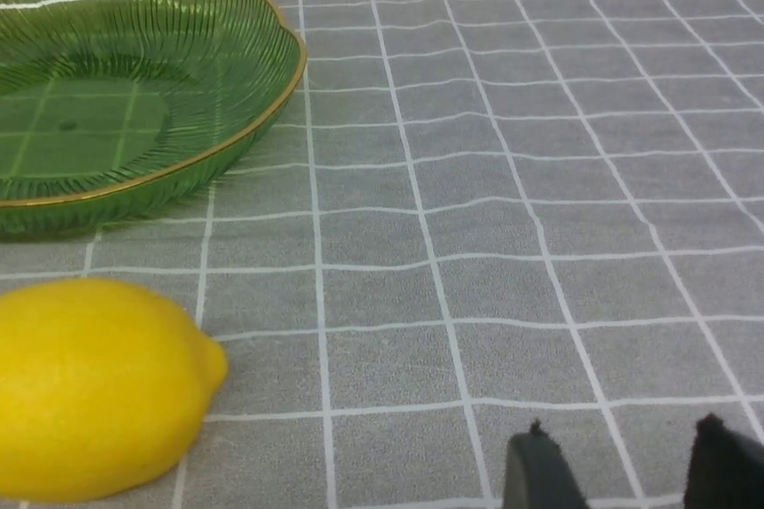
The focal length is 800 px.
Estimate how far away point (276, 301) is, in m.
0.31
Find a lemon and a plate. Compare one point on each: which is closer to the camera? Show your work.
Lemon: at (64, 387), depth ≈ 21.6 cm
Plate: at (48, 99), depth ≈ 43.9 cm
Comparison: 21.6 < 43.9
Answer: lemon
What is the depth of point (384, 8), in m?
0.52
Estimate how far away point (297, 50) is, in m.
0.39
